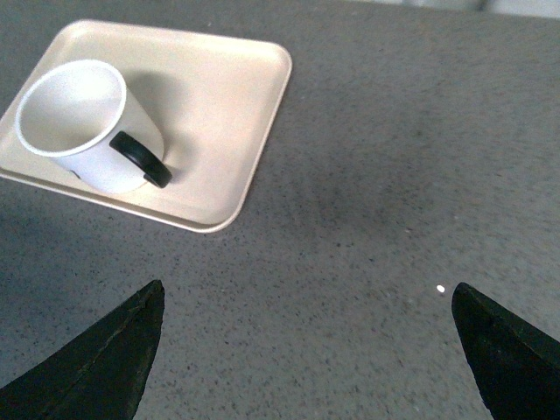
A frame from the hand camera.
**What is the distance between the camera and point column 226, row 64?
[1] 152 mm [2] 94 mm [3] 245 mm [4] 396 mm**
4

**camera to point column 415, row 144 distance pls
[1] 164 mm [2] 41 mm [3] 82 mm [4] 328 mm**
4

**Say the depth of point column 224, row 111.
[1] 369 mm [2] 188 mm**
1

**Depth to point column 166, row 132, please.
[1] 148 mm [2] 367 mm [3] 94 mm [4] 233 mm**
2

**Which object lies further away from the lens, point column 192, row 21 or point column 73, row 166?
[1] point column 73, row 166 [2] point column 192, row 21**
2

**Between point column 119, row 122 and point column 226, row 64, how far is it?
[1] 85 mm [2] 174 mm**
2

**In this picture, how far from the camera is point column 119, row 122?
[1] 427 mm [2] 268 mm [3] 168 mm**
2

